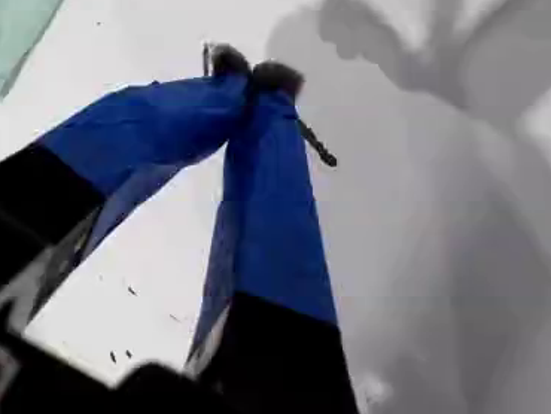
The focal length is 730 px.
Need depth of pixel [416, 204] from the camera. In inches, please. 6.2 inches
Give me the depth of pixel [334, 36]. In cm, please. 15.9 centimeters
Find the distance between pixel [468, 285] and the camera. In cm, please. 15.6 centimeters
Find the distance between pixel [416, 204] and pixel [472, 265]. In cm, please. 1.7 centimeters
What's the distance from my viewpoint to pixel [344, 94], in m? 0.161 meters
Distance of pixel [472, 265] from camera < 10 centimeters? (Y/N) N
